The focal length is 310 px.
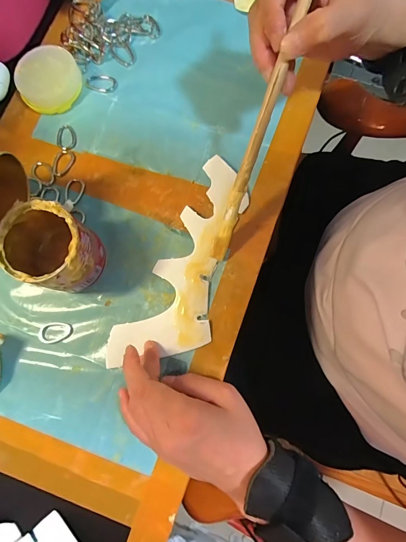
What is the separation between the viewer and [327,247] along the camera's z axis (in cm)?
40.7

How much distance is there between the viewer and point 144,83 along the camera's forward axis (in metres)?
0.345

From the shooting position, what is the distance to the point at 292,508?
0.235 metres

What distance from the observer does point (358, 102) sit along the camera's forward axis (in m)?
0.435

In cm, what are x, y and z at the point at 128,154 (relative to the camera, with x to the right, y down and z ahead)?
(-7.8, -12.2, 33.0)

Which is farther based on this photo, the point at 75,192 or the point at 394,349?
the point at 75,192

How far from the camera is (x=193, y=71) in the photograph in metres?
0.353

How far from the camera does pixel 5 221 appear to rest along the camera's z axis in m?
0.245

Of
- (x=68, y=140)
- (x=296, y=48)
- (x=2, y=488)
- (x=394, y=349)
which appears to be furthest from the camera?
(x=68, y=140)

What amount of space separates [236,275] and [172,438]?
0.496ft

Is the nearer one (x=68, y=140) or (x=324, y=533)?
(x=324, y=533)

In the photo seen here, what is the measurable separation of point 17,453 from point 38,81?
35.8cm

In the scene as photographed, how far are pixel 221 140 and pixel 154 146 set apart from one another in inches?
2.79

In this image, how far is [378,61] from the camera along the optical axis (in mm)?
286

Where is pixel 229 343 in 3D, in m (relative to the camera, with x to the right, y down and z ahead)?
(0.025, 0.068, 0.294)

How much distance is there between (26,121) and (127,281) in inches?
8.34

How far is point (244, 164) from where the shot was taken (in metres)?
0.259

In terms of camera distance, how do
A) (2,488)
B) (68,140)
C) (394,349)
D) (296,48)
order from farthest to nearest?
(68,140)
(2,488)
(394,349)
(296,48)

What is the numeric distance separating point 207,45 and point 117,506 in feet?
1.572

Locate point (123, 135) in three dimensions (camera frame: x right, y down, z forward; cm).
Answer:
(-8.4, -14.4, 33.3)

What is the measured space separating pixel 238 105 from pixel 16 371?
0.347 m

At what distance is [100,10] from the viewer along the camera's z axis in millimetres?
358

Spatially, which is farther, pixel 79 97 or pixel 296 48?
pixel 79 97
